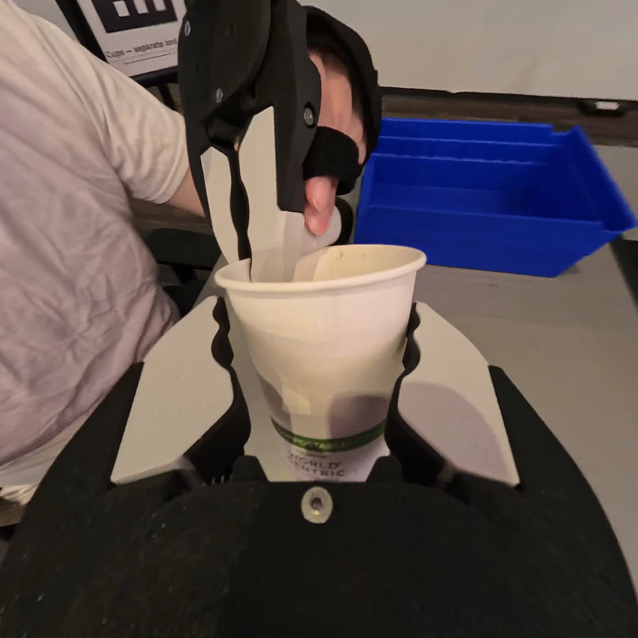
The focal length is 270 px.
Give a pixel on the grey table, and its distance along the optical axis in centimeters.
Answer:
[518,328], 33.7 centimeters

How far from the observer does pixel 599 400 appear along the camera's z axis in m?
0.290

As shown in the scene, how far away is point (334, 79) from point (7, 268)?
30.0 cm

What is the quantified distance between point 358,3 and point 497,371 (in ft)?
9.543

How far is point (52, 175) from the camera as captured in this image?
252mm

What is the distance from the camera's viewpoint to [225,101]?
12.3cm

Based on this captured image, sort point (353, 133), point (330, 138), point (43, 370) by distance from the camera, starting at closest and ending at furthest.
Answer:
point (330, 138), point (353, 133), point (43, 370)

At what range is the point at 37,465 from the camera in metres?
0.329

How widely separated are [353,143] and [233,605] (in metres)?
0.160

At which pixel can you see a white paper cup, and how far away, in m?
(320, 345), 0.092 m

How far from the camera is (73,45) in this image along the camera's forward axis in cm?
25.7

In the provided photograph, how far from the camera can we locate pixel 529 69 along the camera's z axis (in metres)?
1.992

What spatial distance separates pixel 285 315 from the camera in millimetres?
87

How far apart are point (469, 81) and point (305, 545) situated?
3.054m

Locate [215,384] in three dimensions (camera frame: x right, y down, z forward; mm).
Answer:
(-30, 19, 77)

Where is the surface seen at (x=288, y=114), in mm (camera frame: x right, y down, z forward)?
(-12, -81, 106)

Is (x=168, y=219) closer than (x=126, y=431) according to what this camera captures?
No

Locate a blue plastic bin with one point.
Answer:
[482, 206]

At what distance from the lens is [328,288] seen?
8.1cm

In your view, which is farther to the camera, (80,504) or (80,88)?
(80,88)
